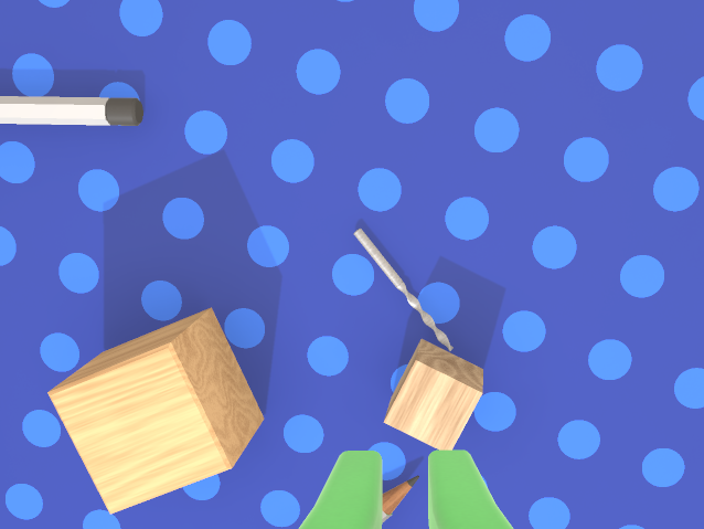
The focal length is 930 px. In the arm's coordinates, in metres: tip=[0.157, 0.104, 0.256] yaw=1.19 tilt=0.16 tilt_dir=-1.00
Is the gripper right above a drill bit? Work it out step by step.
Drill bit: at (400, 285)
Where the gripper would land: (457, 237)
Gap right in the picture ≈ -0.022 m
Gap up in the picture ≈ -0.020 m
Picture right, in the arm's axes = (cos(yaw), sin(yaw)) = (cos(1.19), sin(1.19)) = (0.372, 0.928)
Picture up, in the arm's axes = (-sin(yaw), cos(yaw)) = (-0.928, 0.372)
Move = gap right × picture right + gap up × picture up = -0.022 × (0.372, 0.928) + (-0.020) × (-0.928, 0.372) = (0.010, -0.028) m
Goal = tip + move = (0.157, 0.104) + (0.010, -0.028) = (0.167, 0.076) m
Length of the move = √(0.010² + (-0.028)²) = 0.030 m
Lined up (within 0.02 m)? 0.030 ≥ 0.02, so no
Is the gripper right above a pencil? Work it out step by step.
Pencil: at (43, 110)
Where the gripper would land: (457, 237)
Gap right in the picture ≈ -0.164 m
Gap up in the picture ≈ 0.051 m
Picture right, in the arm's axes = (cos(yaw), sin(yaw)) = (cos(1.19), sin(1.19)) = (0.372, 0.928)
Picture up, in the arm's axes = (-sin(yaw), cos(yaw)) = (-0.928, 0.372)
Move = gap right × picture right + gap up × picture up = -0.164 × (0.372, 0.928) + 0.051 × (-0.928, 0.372) = (-0.108, -0.133) m
Goal = tip + move = (0.157, 0.104) + (-0.108, -0.133) = (0.049, -0.029) m
Length of the move = √((-0.108)² + (-0.133)²) = 0.171 m
Lined up (within 0.02 m)? 0.171 ≥ 0.02, so no
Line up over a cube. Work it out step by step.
Cube: at (435, 397)
Where the gripper would land: (457, 237)
Gap right in the picture ≈ -0.006 m
Gap up in the picture ≈ -0.057 m
Picture right, in the arm's axes = (cos(yaw), sin(yaw)) = (cos(1.19), sin(1.19)) = (0.372, 0.928)
Picture up, in the arm's axes = (-sin(yaw), cos(yaw)) = (-0.928, 0.372)
Move = gap right × picture right + gap up × picture up = -0.006 × (0.372, 0.928) + (-0.057) × (-0.928, 0.372) = (0.051, -0.027) m
Goal = tip + move = (0.157, 0.104) + (0.051, -0.027) = (0.208, 0.077) m
Length of the move = √(0.051² + (-0.027)²) = 0.058 m
Already lined up (within 0.02 m)? 0.058 ≥ 0.02, so no
